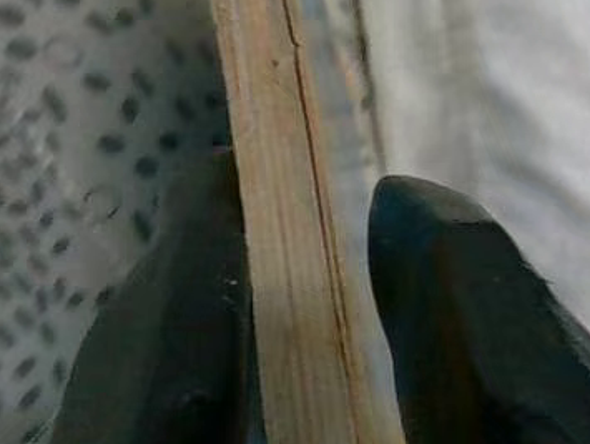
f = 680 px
Input: Can you tell how far the spot at pixel [4, 213] is from the camera? Roughly is fine. Write numbers in words.
Output: twelve centimetres
Input: Which one is less deep in the scene, the spot at pixel [238, 62] or the spot at pixel [75, 197]?
Output: the spot at pixel [238, 62]
Input: If you stretched a string from the spot at pixel [34, 376] straight to the spot at pixel [238, 62], how long would it be? Roughly is fine. Write numbers in words.
Output: seven centimetres
